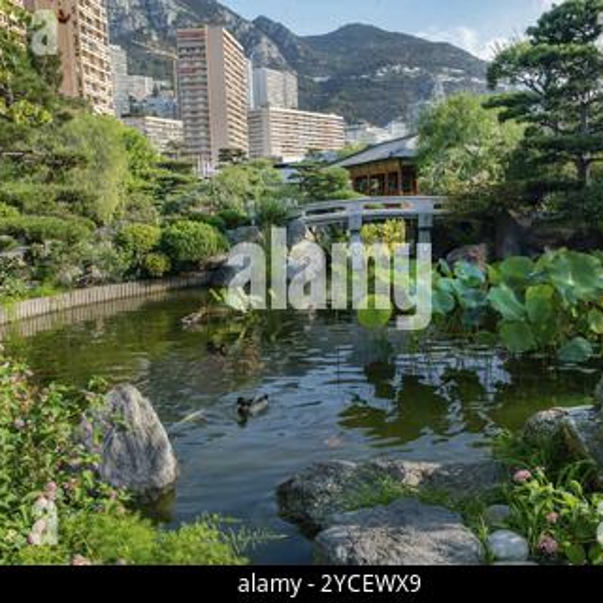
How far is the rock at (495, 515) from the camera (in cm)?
369.5
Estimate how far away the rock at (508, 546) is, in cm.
330.7
